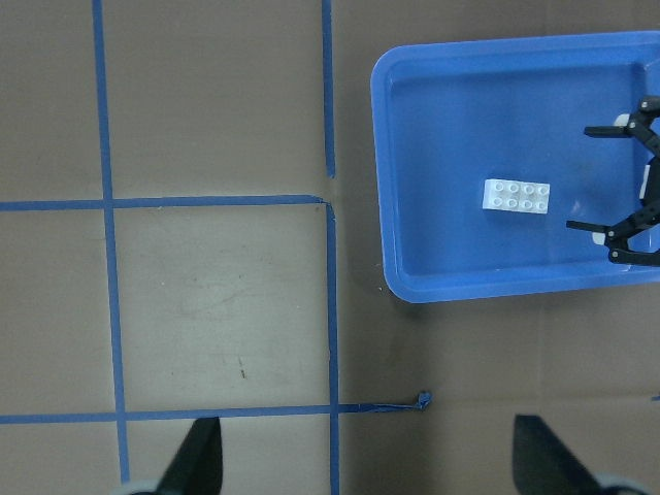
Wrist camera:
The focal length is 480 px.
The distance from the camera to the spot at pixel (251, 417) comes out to 54.3 cm.
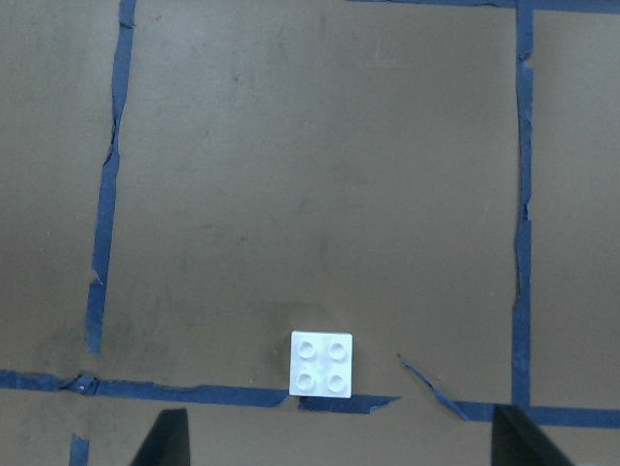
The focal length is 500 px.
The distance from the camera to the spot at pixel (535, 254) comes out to 28.2 cm.
